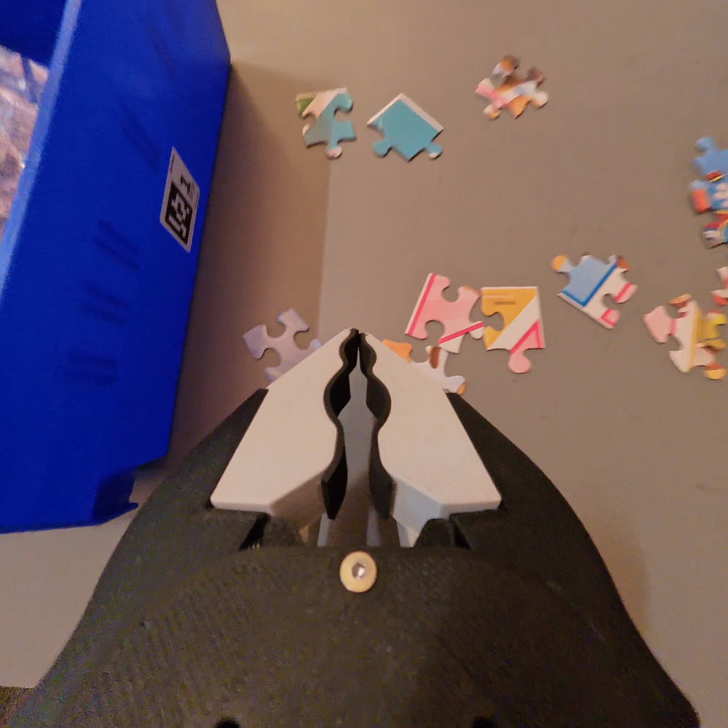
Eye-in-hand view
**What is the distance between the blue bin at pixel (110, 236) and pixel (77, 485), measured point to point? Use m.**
roughly 0.089 m

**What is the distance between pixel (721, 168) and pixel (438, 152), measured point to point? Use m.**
roughly 0.185 m

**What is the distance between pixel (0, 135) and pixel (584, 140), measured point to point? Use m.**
roughly 0.345 m

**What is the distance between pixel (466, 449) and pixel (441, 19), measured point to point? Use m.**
roughly 0.304 m

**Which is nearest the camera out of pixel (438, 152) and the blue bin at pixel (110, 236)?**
the blue bin at pixel (110, 236)

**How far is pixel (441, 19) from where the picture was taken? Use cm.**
roughly 21.9 cm

